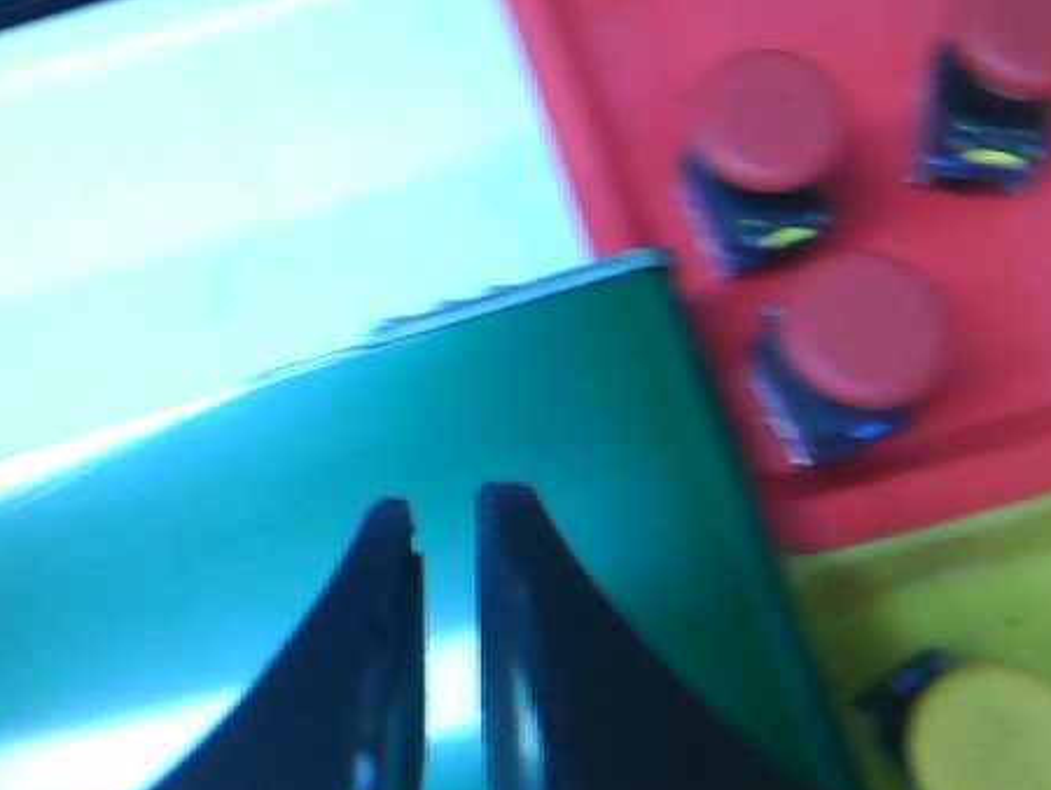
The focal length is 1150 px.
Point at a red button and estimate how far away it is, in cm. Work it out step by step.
Pixel: (767, 132)
Edges: (697, 121), (839, 121)
Apparent size = 839 - 697 = 142 px
True size ≈ 3.4 cm
Distance from the camera = focal length · true size / apparent size = 1150 · 3.4 / 142 = 27.5 cm
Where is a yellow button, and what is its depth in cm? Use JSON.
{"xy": [1007, 763], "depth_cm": 23.6}
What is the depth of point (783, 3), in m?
0.379
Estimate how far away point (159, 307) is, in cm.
37.9
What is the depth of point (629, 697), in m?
0.076
